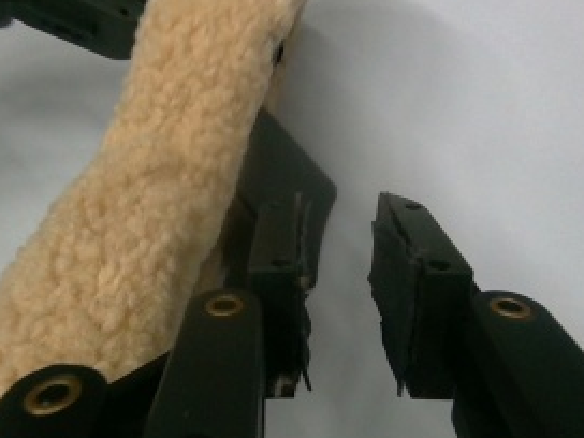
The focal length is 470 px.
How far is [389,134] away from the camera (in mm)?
233

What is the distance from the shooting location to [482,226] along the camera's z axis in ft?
0.682

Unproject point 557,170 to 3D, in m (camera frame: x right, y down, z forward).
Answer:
(0.125, -0.023, 0.218)

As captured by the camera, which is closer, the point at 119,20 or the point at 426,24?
the point at 119,20

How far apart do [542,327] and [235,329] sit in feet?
0.144

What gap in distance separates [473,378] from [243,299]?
3.7 centimetres

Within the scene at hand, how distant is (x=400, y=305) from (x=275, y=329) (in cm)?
2.3

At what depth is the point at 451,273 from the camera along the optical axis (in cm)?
7.4

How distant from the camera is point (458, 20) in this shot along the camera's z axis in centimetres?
26.7

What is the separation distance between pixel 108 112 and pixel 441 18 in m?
0.196

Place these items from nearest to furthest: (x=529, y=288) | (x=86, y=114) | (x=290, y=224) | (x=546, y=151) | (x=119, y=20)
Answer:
(x=290, y=224)
(x=119, y=20)
(x=529, y=288)
(x=546, y=151)
(x=86, y=114)

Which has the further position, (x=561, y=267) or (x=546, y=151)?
(x=546, y=151)

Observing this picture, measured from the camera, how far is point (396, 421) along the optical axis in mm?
173

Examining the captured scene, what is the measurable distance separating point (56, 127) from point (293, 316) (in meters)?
0.219

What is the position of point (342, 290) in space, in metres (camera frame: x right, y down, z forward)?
(0.021, 0.030, 0.198)

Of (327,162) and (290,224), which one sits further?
(327,162)

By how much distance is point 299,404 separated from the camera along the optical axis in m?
0.178

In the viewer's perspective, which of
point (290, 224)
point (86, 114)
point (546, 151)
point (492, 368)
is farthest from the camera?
point (86, 114)

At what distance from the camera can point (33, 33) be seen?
0.927ft

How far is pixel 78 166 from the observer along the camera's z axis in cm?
23.5

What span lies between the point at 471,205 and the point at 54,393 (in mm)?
192

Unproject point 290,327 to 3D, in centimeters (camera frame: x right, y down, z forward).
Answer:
(0.0, 1.9, 8.0)

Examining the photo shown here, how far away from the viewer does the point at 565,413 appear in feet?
0.165
